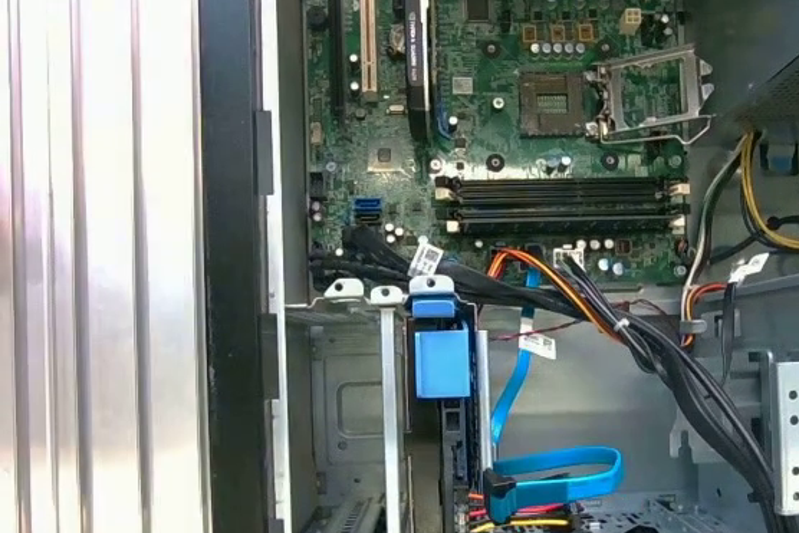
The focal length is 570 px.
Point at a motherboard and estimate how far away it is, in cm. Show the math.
Position in the image: (546, 118)
Edge pixels: (308, 138), (683, 138)
Apparent size = 683 - 308 = 375 px
Physical size ≈ 23.5 cm
Depth = focal length × physical size / apparent size = 570 × 23.5 / 375 = 35.7 cm
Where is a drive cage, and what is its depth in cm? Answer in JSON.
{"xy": [390, 421], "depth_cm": 22.4}
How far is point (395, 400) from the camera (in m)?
0.226
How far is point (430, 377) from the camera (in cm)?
22.3
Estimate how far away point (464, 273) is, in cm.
29.7
